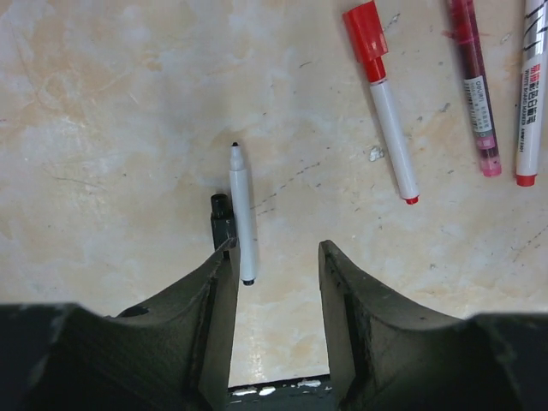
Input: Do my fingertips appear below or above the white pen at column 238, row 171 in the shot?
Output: below
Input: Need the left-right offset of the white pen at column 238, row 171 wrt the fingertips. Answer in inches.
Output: left: 0.9in
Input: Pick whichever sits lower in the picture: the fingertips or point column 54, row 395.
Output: point column 54, row 395
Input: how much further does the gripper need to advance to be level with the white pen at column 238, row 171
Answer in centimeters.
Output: 4.7cm
